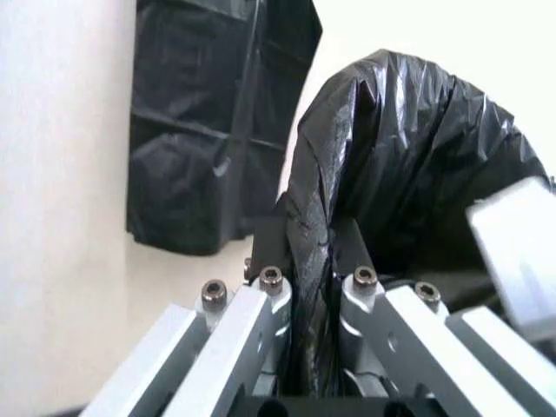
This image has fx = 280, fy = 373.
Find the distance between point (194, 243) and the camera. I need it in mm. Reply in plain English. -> 401 mm, roughly.
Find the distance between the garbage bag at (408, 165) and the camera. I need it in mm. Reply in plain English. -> 154 mm, roughly.
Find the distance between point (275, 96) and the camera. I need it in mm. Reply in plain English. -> 469 mm, roughly.
